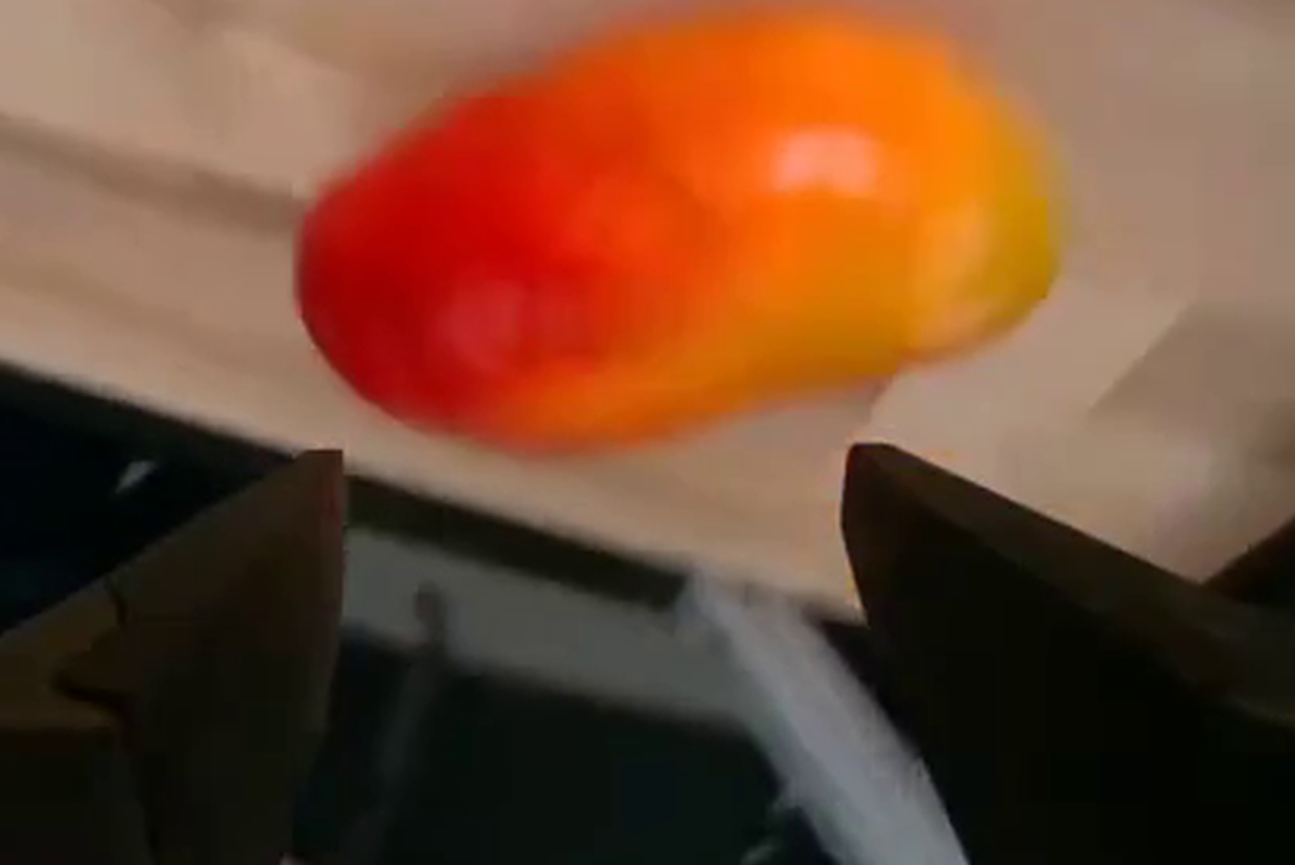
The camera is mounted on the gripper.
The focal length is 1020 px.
the mango @ (x=721, y=218) overall length = 12 cm
sensor-to-mango @ (x=721, y=218) distance = 14 cm
the mango @ (x=721, y=218) breadth = 6 cm
